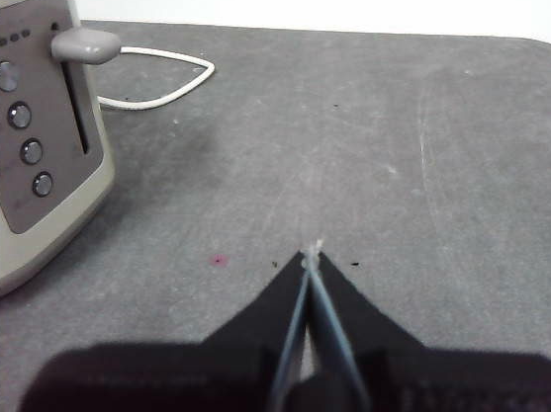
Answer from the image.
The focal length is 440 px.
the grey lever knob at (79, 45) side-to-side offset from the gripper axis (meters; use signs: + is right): -0.12
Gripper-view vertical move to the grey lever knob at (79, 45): up
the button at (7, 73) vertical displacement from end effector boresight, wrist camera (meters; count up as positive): 0.04
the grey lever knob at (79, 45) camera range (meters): 0.23
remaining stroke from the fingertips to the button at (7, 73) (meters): 0.10
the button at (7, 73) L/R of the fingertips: left
